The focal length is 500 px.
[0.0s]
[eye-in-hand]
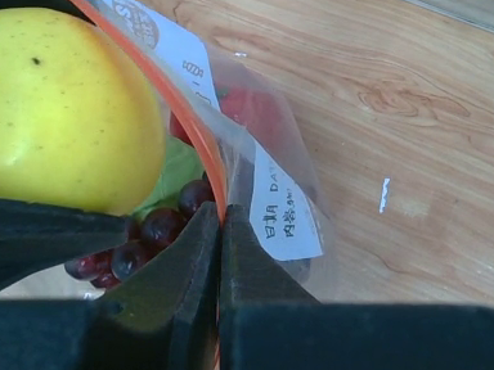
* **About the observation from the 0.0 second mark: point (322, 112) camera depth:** 0.381 m
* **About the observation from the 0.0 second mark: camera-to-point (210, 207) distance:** 0.142 m
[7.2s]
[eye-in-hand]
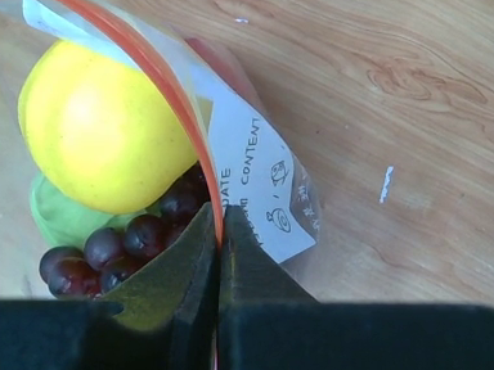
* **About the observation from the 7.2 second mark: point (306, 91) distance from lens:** 0.353 m
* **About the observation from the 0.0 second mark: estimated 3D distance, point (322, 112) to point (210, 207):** 0.256 m
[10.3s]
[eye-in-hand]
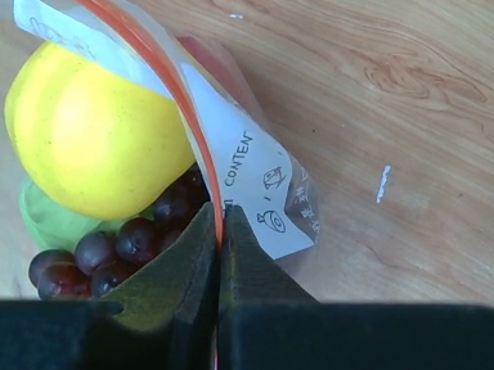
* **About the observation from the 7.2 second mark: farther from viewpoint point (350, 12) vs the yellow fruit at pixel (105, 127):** point (350, 12)
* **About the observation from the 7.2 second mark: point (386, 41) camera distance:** 0.347 m
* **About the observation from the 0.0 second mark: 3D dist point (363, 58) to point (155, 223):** 0.232 m
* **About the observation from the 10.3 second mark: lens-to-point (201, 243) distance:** 0.110 m
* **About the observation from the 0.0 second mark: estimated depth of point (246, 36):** 0.399 m
